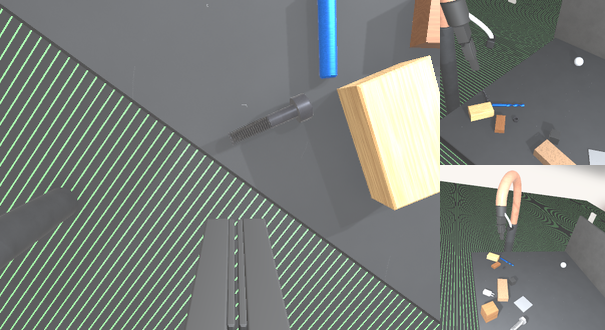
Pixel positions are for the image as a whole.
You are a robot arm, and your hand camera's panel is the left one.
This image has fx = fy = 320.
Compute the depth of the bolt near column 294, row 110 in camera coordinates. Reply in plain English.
The image puts the bolt near column 294, row 110 at a depth of 18.1 centimeters.
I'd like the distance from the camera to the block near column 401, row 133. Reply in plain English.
Looking through the camera, the block near column 401, row 133 is about 16.8 centimeters away.
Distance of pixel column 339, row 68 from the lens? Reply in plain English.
The camera is separated from pixel column 339, row 68 by 18.9 centimeters.
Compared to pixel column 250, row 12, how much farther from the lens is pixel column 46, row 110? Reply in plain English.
In this image, pixel column 46, row 110 is behind pixel column 250, row 12 by roughly 71.0 centimeters.
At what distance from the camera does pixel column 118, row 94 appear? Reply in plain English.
Relative to the camera, pixel column 118, row 94 sits at a depth of 89.1 centimeters.
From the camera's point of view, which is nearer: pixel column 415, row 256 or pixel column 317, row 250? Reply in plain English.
Of pixel column 317, row 250 and pixel column 415, row 256, the one nearer the lens is pixel column 415, row 256.
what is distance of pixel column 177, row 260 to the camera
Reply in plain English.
From the look of it, pixel column 177, row 260 is 97.7 centimeters from the camera.
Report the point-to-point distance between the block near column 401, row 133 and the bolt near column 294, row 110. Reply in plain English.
The block near column 401, row 133 and the bolt near column 294, row 110 are 5.7 centimeters apart.
